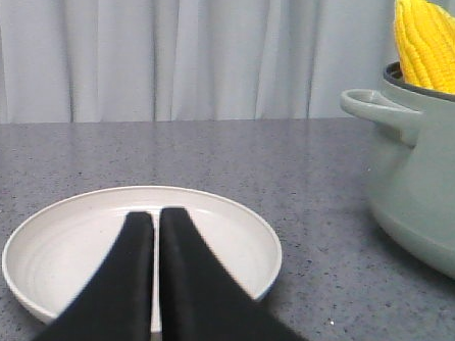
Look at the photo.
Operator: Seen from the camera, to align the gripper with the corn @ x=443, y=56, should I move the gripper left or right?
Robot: right
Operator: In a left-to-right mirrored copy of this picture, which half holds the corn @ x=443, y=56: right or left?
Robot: left
